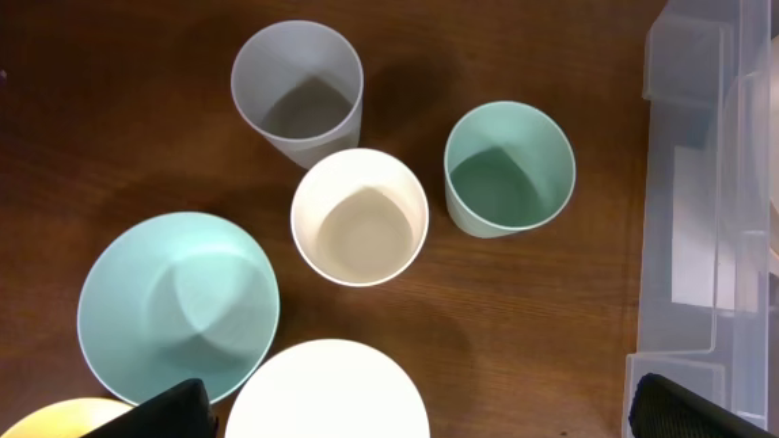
Looking at the image, how far left or right of the fingertips is the mint green cup located at (509, 153)?
a: left 2 in b: right 2 in
Answer:
b
